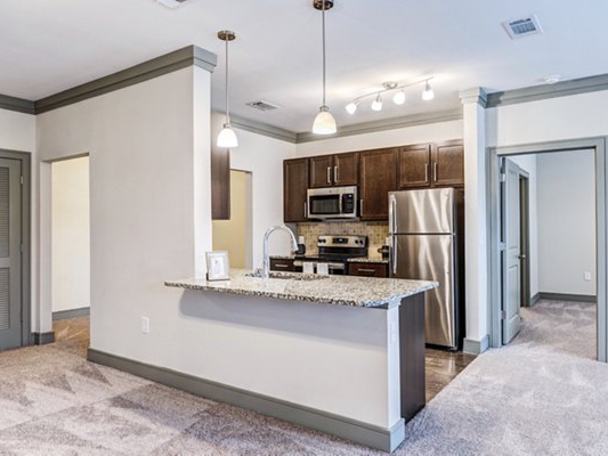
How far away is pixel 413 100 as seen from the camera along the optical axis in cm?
486

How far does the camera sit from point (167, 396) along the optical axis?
10.8ft

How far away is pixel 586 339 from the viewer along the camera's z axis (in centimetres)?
497

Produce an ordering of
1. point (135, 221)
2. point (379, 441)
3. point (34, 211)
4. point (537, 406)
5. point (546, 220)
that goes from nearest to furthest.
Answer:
point (379, 441), point (537, 406), point (135, 221), point (34, 211), point (546, 220)

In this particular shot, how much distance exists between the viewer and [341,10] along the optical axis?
284 centimetres

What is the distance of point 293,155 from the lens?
21.1 ft

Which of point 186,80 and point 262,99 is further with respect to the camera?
point 262,99

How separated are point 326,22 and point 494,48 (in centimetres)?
136

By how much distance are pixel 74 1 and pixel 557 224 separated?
730 centimetres

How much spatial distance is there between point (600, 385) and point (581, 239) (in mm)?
4370

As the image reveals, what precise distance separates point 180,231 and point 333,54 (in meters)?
1.79

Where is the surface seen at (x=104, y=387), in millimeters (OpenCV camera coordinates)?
(-1510, 1203, 3450)

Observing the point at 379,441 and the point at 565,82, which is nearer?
the point at 379,441

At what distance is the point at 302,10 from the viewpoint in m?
2.83

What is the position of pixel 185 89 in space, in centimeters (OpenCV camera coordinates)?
(-89, -104, 344)

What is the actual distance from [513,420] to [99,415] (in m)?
2.61

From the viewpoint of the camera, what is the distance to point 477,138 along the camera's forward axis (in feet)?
14.9

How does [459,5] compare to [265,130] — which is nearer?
[459,5]

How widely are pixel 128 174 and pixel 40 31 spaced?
121cm

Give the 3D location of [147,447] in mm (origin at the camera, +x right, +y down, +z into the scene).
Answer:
(-855, 1201, 2502)

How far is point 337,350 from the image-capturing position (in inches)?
105

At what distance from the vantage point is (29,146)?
4735mm

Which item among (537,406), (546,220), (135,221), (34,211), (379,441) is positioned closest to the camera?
(379,441)
